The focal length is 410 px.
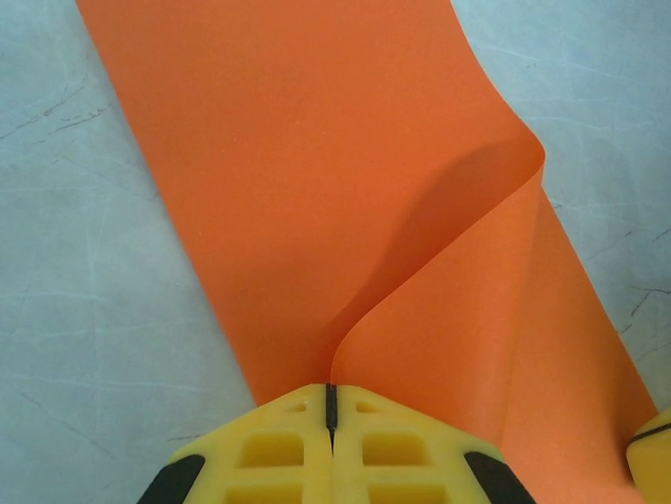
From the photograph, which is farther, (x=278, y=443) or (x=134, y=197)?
(x=134, y=197)

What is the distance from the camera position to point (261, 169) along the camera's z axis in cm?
10.0

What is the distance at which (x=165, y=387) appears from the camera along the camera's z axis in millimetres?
91

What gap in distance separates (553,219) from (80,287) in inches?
4.77

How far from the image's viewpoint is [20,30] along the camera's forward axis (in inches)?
3.75

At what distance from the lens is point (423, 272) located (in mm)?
103

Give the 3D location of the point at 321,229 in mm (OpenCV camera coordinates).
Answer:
(-2, -6, 101)

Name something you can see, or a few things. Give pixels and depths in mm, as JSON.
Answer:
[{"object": "sheet", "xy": [316, 189], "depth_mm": 102}]

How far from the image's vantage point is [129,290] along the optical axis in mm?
92

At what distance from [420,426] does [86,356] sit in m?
0.071

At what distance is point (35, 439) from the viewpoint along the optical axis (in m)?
0.085

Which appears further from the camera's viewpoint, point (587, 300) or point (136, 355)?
point (587, 300)

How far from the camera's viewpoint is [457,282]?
103 mm

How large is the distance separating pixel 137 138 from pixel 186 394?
60 mm

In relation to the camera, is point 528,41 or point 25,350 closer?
point 25,350

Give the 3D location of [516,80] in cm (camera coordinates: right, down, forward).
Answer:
(5.4, -5.0, 11.9)

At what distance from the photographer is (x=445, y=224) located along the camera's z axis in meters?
0.108
